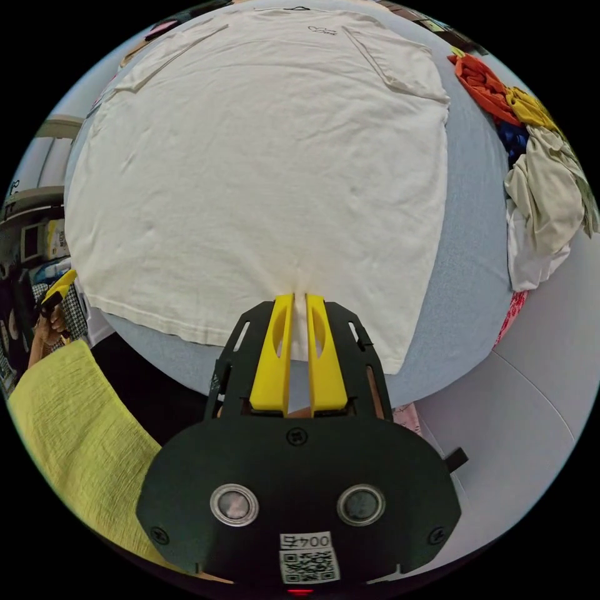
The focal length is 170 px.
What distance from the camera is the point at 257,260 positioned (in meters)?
0.199

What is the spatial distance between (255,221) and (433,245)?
0.246m

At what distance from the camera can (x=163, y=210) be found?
0.537 ft

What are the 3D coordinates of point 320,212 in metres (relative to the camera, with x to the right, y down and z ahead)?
(0.023, -0.107, 0.185)

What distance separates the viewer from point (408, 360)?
27.4 centimetres

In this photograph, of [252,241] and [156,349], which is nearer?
[252,241]

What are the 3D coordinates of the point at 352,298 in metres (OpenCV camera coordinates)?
(0.067, -0.009, 0.221)

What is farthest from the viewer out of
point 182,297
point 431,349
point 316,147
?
point 431,349

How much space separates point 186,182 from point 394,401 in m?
0.526

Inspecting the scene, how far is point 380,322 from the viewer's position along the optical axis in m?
0.237

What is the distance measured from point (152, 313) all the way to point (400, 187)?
39.5 centimetres

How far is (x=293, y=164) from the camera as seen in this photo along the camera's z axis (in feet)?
0.532

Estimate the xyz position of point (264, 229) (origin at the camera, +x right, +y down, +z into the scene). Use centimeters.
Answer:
(-4.2, -8.7, 18.7)

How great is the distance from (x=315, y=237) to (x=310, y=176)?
0.074 meters

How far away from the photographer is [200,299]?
0.686 feet

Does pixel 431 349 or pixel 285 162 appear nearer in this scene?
pixel 285 162

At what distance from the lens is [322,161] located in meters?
0.162

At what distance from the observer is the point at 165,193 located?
0.156m

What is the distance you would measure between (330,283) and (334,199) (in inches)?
4.01

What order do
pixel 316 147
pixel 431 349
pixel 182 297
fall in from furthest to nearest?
pixel 431 349, pixel 182 297, pixel 316 147

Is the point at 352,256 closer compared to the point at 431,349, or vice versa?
the point at 352,256

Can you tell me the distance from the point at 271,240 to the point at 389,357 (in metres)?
0.251

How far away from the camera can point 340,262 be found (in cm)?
20.6
